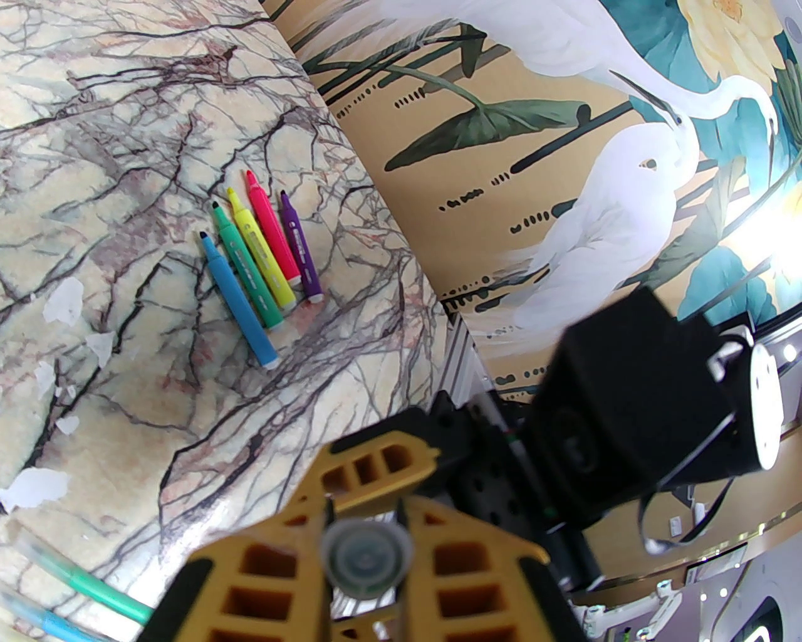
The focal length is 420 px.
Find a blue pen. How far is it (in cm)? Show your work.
Location: (232, 293)
Edge pixels: (200, 232), (273, 369)
Size in pixels = √((273 − 200)² + (369 − 232)²) = 155 px
True size ≈ 12.5 cm
Depth = focal length × true size / size in pixels = 420 × 12.5 / 155 = 33.9 cm
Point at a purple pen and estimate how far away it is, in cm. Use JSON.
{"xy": [291, 221], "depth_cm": 41.0}
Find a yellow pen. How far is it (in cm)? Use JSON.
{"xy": [265, 261], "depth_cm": 35.8}
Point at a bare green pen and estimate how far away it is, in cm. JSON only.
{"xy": [79, 576], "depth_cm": 14.3}
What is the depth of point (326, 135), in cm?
56.1
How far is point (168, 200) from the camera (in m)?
0.300
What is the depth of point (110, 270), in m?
0.241
